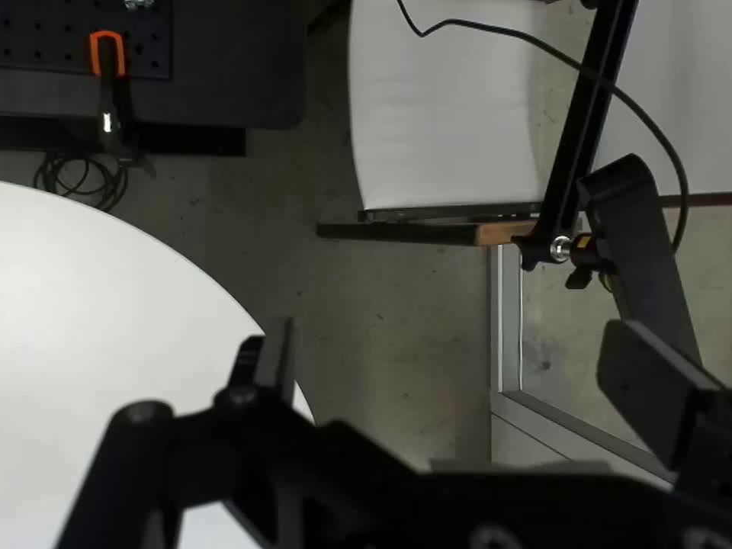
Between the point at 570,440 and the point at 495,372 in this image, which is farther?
the point at 495,372

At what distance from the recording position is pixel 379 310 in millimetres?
1403

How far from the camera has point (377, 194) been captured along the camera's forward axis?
98.3 cm

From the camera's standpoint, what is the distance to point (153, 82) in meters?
0.529

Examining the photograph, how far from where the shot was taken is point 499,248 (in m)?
1.437

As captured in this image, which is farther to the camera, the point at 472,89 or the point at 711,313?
the point at 711,313

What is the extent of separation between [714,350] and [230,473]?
5.859 feet

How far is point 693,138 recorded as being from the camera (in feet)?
2.912

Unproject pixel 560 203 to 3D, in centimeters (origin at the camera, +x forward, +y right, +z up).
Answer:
(44.9, 15.3, 5.6)

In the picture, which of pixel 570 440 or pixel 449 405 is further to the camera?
pixel 449 405

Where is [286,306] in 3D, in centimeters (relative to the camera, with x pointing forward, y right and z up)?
(134.0, -19.3, -7.8)

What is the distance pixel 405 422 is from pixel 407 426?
14 millimetres

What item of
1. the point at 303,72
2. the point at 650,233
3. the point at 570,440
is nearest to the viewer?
the point at 650,233

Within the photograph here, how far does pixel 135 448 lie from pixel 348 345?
1.295 meters

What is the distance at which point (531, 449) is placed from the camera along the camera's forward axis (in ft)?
4.233

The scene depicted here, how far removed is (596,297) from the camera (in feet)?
5.048

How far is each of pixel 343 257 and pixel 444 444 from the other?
21.95 inches

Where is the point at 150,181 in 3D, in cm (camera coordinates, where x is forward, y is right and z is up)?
(124.7, -48.8, 21.2)

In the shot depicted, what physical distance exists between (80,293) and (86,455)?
7.21 inches

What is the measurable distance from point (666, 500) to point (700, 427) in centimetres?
2.7

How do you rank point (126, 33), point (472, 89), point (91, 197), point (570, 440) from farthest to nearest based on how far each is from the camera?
1. point (91, 197)
2. point (570, 440)
3. point (472, 89)
4. point (126, 33)

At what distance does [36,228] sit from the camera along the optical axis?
23.38 inches

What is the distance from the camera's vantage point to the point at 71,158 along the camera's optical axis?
1260mm
